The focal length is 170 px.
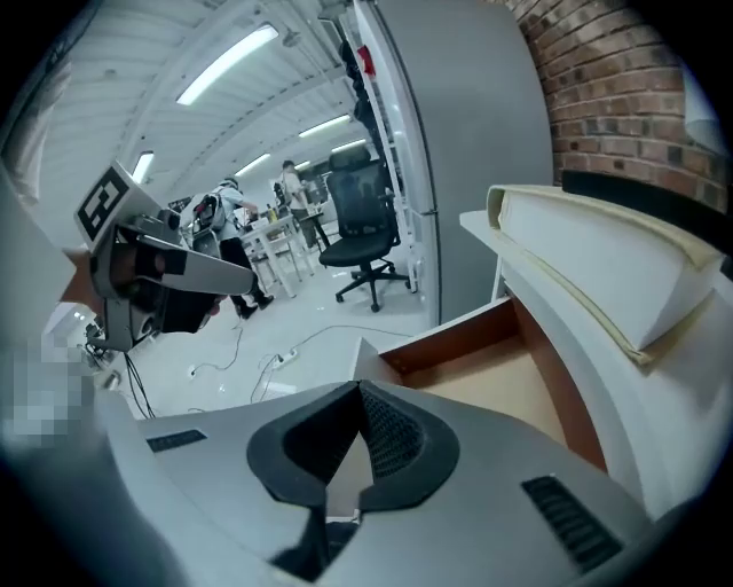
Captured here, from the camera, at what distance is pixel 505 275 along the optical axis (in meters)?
0.216

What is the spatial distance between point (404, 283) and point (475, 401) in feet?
4.115

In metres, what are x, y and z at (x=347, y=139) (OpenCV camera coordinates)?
(-0.374, -3.635, 3.252)

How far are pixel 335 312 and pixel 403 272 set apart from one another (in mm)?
724

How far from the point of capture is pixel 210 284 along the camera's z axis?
11.9 cm

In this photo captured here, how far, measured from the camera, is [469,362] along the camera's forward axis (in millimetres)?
302

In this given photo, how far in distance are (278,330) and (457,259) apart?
4.343ft

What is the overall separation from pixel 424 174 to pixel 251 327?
168.5 centimetres

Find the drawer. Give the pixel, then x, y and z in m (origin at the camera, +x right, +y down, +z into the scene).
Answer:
(517,373), at (0.264, 0.135, 0.225)

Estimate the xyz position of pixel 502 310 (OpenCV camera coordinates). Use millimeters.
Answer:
(233, 26, 246)

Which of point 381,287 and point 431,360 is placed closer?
point 431,360

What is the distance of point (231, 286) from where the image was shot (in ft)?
0.431

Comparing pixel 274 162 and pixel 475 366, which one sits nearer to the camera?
pixel 475 366

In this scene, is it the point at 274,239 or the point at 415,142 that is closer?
the point at 415,142

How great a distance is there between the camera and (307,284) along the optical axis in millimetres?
1869

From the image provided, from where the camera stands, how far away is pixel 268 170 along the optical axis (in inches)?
135.15

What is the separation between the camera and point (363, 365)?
31.2 cm

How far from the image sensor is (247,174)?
339.8 centimetres
